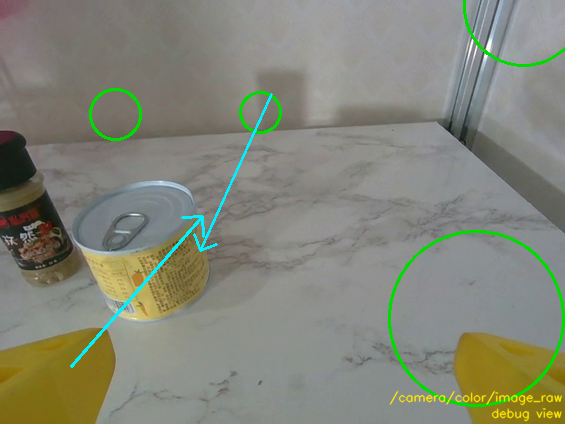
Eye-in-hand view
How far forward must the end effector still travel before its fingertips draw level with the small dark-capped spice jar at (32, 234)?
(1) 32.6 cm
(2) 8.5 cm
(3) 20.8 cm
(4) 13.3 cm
(4)
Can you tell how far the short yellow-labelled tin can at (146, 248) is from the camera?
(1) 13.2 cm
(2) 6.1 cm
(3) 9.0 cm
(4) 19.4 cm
(4)
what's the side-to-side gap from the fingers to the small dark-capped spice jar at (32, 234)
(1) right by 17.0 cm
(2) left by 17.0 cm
(2)
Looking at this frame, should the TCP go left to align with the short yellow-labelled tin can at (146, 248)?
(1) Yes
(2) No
(1)
